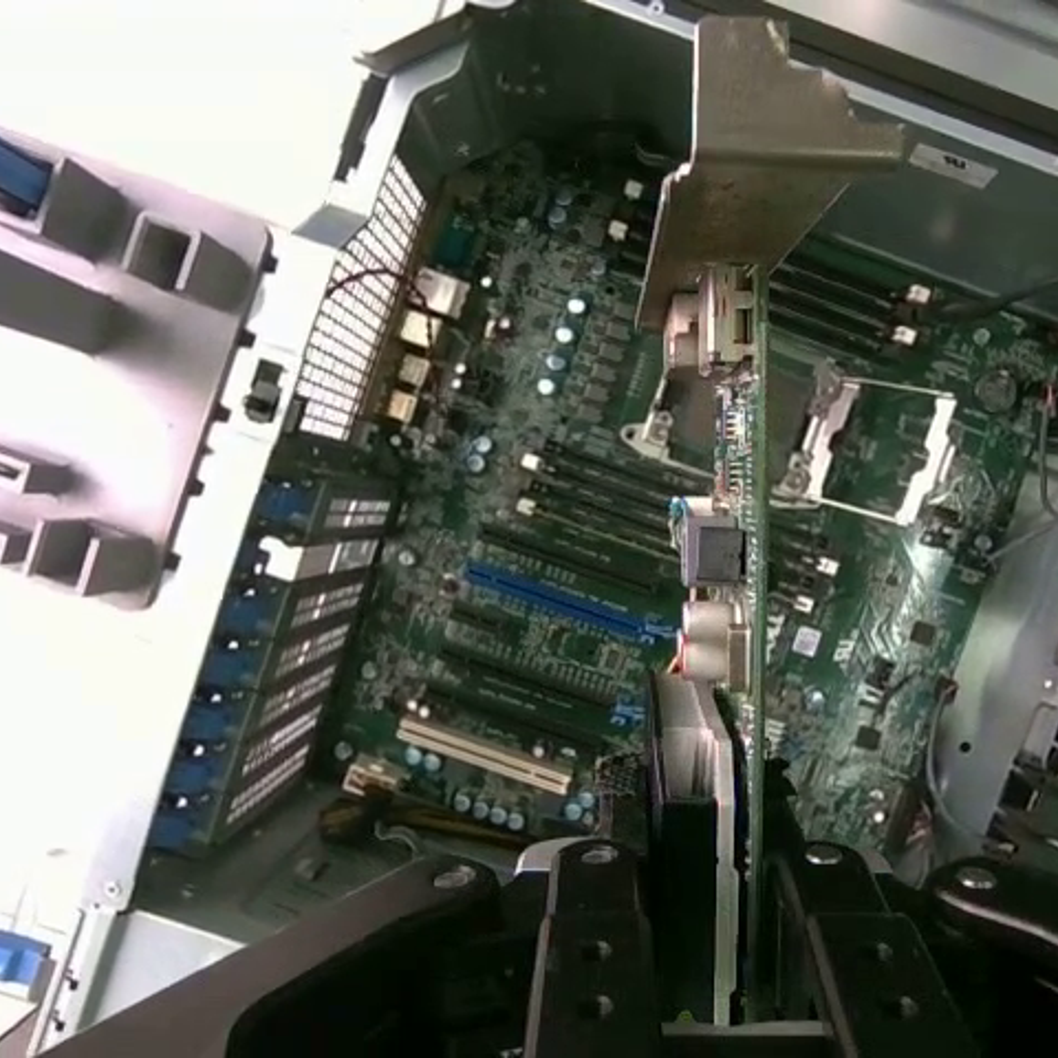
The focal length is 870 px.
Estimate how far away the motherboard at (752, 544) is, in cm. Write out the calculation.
True size ≈ 29.6 cm
Opposite edges: (389, 437), (975, 610)
Apparent size = √((975 − 389)² + (610 − 437)²) = 611 px
Distance from the camera = focal length × true size / apparent size = 870 × 29.6 / 611 = 42.1 cm
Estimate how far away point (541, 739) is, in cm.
42.3
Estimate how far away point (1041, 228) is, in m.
0.327
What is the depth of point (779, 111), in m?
0.108
